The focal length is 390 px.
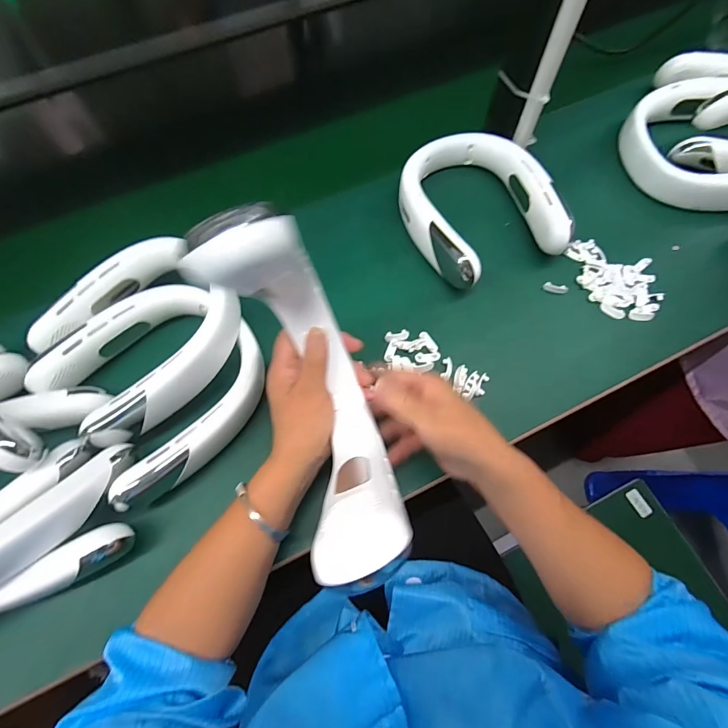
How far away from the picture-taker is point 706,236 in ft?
1.65

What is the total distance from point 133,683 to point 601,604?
0.37 m

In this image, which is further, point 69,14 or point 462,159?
point 69,14

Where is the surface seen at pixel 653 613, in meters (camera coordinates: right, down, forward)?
(0.223, 0.193, 0.302)

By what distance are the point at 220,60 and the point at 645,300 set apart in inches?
65.03

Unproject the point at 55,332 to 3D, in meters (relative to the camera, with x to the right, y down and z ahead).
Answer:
(-0.331, -0.034, 0.421)

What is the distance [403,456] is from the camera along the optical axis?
0.38m

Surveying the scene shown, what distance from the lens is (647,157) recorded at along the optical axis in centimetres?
52.1

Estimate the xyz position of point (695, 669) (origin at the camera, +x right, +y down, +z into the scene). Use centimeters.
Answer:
(22.4, 20.7, 26.5)

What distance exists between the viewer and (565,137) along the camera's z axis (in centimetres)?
57.9

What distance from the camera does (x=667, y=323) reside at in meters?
0.46

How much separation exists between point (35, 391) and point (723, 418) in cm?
93.9

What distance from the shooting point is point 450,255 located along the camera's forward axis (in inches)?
17.83

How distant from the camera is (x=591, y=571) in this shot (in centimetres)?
33.0

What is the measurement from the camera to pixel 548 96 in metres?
0.47

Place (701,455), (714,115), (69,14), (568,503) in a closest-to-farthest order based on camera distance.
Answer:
(568,503) → (714,115) → (701,455) → (69,14)

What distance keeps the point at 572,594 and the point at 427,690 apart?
6.00 inches

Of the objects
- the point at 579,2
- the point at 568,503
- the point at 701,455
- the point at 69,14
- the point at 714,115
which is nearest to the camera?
the point at 568,503

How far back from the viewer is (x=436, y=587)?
420 millimetres

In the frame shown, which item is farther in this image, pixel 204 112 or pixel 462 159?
pixel 204 112

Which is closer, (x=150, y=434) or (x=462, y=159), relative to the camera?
(x=150, y=434)

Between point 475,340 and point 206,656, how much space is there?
427 millimetres

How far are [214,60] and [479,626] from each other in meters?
1.83
